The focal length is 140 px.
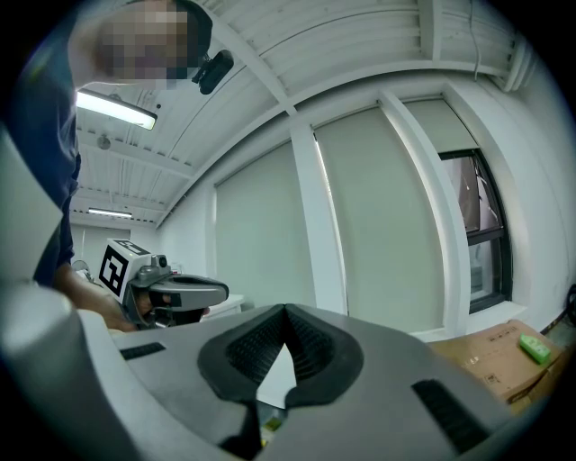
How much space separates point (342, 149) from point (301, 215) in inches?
28.46

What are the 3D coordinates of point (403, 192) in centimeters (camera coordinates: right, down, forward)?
(85.9, -32.3, 82.1)

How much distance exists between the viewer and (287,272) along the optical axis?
1.222m

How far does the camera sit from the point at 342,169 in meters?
1.069

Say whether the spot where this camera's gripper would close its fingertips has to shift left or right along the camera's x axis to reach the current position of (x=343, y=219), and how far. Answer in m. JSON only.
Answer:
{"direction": "right", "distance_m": 0.441}

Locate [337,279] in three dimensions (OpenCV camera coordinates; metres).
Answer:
(0.334, 0.310, 0.898)

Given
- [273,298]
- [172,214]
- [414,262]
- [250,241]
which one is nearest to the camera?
[414,262]

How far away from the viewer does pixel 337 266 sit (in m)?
0.907

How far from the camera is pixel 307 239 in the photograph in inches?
45.74

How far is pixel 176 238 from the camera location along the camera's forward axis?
239.0cm

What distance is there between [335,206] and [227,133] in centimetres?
160.6

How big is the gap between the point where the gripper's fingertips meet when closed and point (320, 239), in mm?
911

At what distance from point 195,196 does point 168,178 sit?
2.270 feet

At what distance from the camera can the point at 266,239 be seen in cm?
136.9

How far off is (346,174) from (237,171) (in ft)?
4.730

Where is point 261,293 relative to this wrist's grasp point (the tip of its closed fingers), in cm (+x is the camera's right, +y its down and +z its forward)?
(-28.2, 56.1, 123.8)

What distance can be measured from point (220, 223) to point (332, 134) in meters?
1.766

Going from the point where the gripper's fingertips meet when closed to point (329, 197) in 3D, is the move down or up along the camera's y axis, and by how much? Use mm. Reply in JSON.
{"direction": "up", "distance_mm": 354}

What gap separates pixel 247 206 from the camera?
61.14 inches

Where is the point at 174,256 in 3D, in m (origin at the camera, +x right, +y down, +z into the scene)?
(-2.488, 0.454, 2.423)

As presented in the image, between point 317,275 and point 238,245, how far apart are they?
1017mm

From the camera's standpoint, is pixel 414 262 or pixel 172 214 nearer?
pixel 414 262

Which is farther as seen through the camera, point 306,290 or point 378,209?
point 306,290

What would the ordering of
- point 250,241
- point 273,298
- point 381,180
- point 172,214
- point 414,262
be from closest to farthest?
point 414,262 < point 381,180 < point 273,298 < point 250,241 < point 172,214

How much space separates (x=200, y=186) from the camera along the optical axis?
1.996m

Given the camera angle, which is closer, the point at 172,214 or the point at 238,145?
the point at 238,145

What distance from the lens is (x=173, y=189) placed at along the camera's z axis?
221.3cm
